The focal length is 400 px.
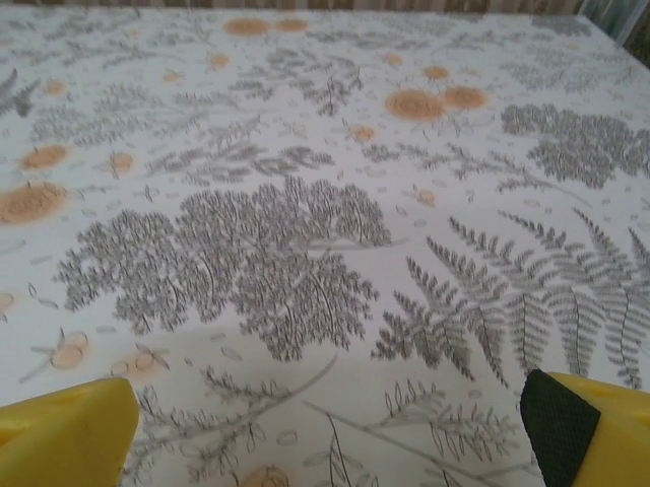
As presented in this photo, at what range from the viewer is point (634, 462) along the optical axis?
0.06 meters

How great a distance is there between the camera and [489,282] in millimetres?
183

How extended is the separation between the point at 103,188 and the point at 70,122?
7.5cm

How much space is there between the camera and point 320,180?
225 mm

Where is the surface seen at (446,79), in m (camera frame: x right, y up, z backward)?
(0.092, 0.127, -0.306)

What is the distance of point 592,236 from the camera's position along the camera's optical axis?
0.672ft

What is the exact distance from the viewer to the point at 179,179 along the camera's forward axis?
0.725 feet

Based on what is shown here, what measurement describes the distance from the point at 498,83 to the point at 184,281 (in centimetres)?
27.4

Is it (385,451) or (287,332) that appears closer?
(385,451)

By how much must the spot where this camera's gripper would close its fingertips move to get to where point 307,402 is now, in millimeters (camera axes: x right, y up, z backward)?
(-9, -23, -52)

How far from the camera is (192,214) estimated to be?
0.669 ft

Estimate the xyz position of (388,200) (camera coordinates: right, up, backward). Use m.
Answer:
(0.033, 0.023, -0.217)

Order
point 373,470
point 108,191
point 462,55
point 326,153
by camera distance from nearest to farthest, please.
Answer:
point 373,470 < point 108,191 < point 326,153 < point 462,55

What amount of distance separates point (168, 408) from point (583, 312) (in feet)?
0.58

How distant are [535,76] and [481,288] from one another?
228 mm

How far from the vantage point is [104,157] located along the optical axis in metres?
0.23

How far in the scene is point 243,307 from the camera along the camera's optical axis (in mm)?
170

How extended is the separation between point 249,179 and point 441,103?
15.3 centimetres

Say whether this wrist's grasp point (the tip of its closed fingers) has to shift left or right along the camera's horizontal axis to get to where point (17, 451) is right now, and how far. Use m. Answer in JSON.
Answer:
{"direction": "left", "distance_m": 0.049}

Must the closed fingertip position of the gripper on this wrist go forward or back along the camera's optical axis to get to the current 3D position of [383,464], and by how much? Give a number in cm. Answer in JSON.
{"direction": "forward", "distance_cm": 4.0}

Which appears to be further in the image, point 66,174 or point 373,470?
point 66,174

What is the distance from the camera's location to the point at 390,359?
0.516 ft

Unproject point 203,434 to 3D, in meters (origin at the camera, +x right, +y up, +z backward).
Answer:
(-0.043, -0.067, -0.137)

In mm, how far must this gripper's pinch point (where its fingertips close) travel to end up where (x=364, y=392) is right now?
60

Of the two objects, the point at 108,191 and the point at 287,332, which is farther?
the point at 108,191

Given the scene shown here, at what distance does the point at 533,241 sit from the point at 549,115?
0.13 metres

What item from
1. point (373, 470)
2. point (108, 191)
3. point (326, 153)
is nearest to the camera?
point (373, 470)
